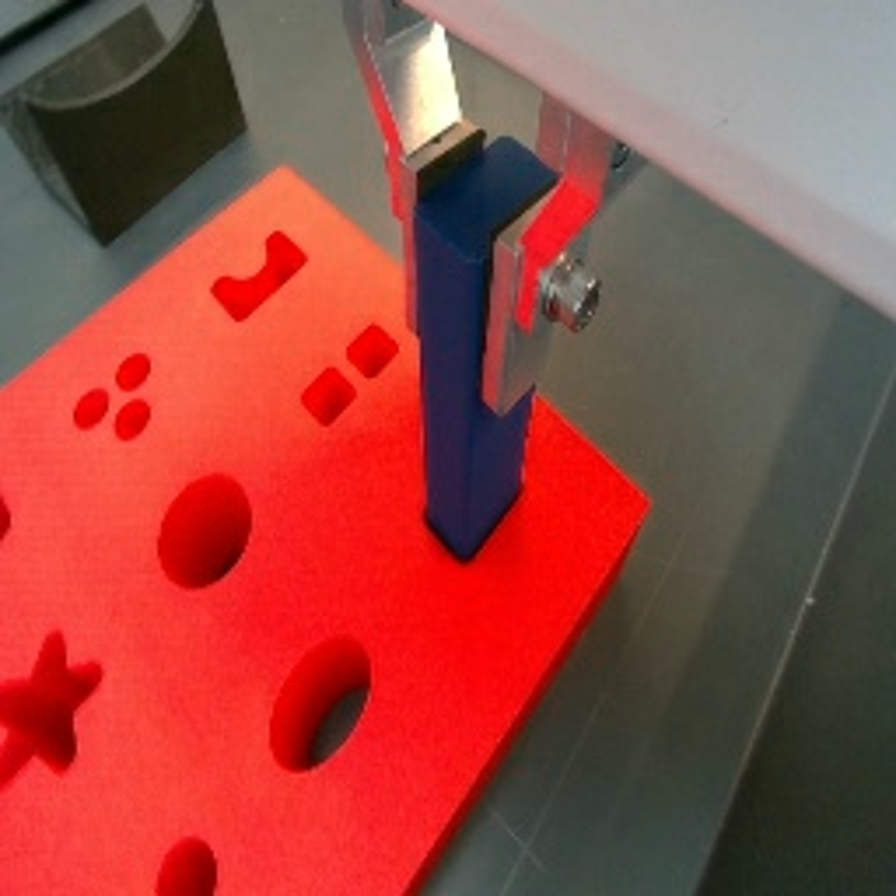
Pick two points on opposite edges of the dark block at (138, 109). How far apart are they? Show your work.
Real size ≈ 14.6 cm
Edges: (39, 179), (226, 49)
Size in the image = sqrt((226 - 39)^2 + (179 - 49)^2) = 228 px
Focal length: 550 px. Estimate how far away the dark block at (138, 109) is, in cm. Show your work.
Depth = focal length * real size / size in the image = 550 * 14.6 / 228 = 35.2 cm
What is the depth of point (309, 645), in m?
0.189
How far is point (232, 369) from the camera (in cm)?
23.9
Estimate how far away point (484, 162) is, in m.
0.130
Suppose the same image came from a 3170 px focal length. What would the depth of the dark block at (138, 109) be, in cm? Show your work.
Depth = focal length * real size / size in the image = 3170 * 14.6 / 228 = 203.0 cm
